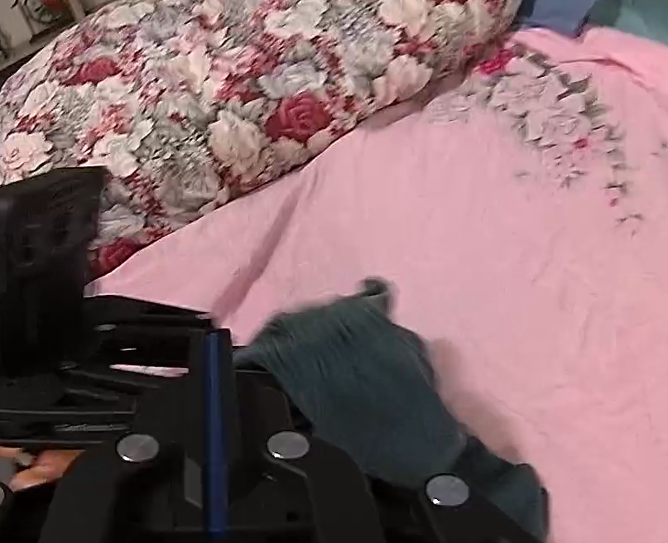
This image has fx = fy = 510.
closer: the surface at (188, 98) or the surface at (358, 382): surface at (358, 382)
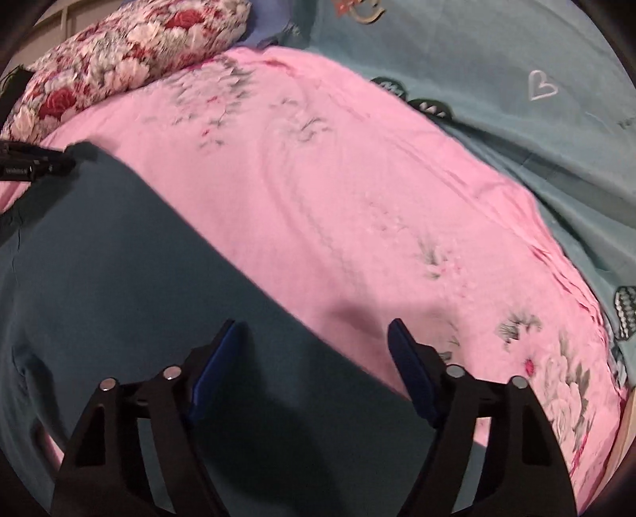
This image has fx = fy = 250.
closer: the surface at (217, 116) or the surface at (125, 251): surface at (125, 251)
